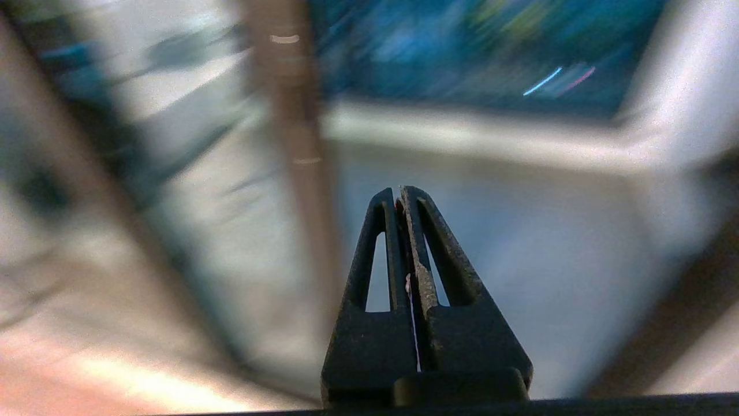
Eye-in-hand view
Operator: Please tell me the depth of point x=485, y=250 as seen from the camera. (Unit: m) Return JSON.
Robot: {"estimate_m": 1.496}
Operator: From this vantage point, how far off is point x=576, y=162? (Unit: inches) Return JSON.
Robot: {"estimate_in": 71.9}
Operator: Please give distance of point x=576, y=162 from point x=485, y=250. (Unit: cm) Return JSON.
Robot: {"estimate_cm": 76.3}
